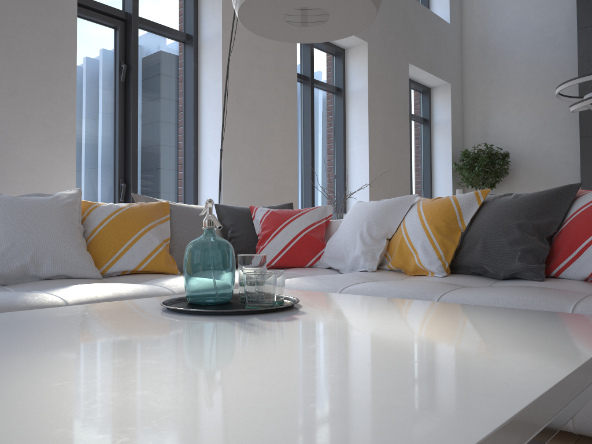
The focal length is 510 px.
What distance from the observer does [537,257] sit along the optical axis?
2065 millimetres

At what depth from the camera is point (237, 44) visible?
4.68 metres

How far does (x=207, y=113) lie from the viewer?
15.3 ft

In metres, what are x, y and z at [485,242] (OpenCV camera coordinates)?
(0.82, 0.09, 2.22)

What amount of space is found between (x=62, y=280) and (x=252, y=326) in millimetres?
1508

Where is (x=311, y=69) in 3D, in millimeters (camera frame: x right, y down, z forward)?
(186, -1788, 5994)

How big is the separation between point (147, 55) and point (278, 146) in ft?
4.74

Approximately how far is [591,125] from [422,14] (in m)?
2.76

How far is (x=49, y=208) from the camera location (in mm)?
2287

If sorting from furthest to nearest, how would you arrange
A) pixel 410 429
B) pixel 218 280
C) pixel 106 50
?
1. pixel 106 50
2. pixel 218 280
3. pixel 410 429

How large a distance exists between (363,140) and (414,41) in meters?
1.95

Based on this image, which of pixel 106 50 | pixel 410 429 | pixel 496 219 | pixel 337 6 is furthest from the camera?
pixel 106 50

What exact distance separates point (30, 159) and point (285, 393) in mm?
3306

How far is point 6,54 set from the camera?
3215 millimetres

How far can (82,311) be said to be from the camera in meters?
1.15

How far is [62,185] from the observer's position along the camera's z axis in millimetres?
3458

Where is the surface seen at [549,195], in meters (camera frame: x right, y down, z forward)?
(1.08, -0.11, 2.18)

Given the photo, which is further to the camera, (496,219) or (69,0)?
(69,0)

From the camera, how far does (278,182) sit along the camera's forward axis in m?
5.03

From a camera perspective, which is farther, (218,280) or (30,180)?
(30,180)

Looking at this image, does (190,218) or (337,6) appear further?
(190,218)

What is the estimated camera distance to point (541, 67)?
7.52 meters

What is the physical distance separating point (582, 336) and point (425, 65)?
7117 mm
